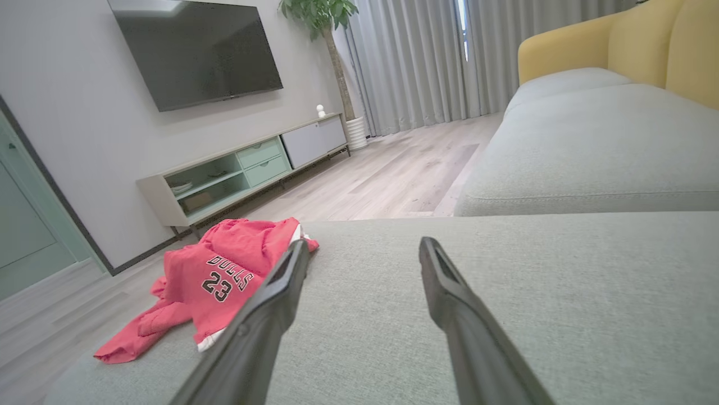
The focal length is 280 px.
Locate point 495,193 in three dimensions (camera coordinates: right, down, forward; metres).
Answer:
(0.271, -0.064, 0.552)

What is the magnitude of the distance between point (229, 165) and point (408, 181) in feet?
4.462

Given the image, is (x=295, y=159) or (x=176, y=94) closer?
(x=176, y=94)

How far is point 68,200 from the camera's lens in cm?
155.7

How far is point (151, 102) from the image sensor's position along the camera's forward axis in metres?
1.878

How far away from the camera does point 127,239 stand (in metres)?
1.799

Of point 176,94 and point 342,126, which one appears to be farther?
point 342,126

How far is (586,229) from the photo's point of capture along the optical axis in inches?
12.23

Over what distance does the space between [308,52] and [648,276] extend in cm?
354.3

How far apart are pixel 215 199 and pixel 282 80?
4.813 feet

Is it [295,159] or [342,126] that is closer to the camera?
[295,159]

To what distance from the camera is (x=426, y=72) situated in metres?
3.322

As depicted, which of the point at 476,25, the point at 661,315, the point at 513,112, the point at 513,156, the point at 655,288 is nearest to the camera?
the point at 661,315

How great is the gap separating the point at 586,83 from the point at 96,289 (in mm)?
2957

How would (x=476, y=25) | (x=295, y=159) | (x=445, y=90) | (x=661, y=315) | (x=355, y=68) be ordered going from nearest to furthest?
(x=661, y=315) → (x=295, y=159) → (x=476, y=25) → (x=445, y=90) → (x=355, y=68)

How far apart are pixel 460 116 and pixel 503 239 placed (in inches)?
136.54

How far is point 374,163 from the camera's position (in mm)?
2500

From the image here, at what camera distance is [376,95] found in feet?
12.327

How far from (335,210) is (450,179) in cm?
70.8

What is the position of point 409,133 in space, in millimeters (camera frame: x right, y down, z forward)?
(627, -1161, 3486)

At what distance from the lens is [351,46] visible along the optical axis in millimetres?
3610

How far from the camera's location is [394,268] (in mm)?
332

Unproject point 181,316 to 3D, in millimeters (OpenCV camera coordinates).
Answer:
(-230, 118, 353)
